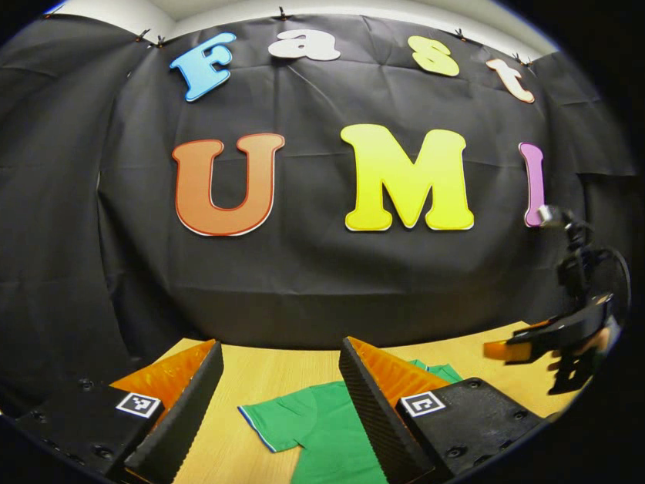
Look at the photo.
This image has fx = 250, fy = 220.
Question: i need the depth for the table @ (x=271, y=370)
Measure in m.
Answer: That's 0.449 metres.

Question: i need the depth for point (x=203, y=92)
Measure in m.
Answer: That's 0.590 metres.

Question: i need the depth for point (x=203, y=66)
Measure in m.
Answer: That's 0.592 metres.

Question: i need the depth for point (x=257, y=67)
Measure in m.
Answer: That's 0.588 metres.

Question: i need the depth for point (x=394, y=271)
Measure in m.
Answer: That's 0.545 metres.

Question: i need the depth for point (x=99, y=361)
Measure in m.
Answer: That's 0.385 metres.

